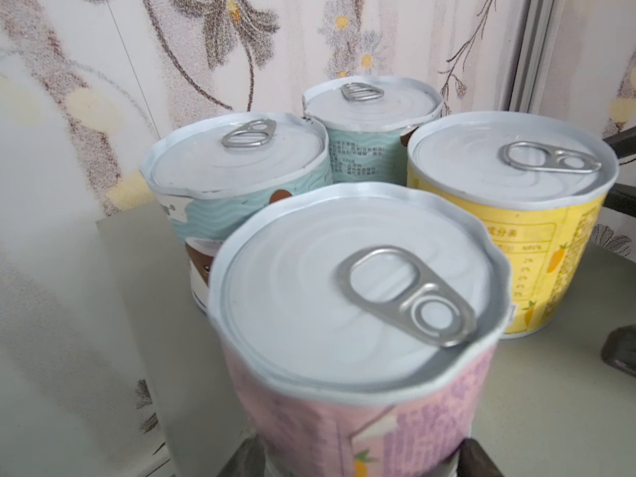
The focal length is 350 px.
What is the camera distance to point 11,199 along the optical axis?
0.995 ft

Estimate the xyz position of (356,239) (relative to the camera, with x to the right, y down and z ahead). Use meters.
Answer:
(0.011, 0.000, 0.095)

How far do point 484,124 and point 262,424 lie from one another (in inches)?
5.68

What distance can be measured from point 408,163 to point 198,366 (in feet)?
0.368

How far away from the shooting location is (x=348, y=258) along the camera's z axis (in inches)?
3.49

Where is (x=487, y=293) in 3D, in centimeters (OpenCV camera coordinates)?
(3.9, 1.2, 7.6)

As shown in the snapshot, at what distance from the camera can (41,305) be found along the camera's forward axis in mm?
344

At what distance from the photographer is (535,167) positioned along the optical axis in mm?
117

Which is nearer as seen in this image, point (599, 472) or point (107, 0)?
point (599, 472)

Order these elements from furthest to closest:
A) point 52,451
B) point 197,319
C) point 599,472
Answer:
point 52,451 > point 197,319 > point 599,472

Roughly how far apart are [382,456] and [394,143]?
0.408ft

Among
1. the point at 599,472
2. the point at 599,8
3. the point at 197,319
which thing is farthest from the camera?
the point at 599,8

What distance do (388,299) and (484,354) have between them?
22mm

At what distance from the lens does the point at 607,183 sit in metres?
0.103

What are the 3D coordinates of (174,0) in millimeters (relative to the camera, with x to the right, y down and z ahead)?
(-115, -182, 310)

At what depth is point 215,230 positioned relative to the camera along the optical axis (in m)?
0.130

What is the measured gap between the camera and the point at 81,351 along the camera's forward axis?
37.9cm

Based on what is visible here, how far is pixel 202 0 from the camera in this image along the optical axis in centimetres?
32.1

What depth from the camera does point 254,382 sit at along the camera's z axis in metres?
0.067

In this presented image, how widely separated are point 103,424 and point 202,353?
1.211 feet

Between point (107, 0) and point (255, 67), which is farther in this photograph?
point (255, 67)

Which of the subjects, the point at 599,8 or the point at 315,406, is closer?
the point at 315,406
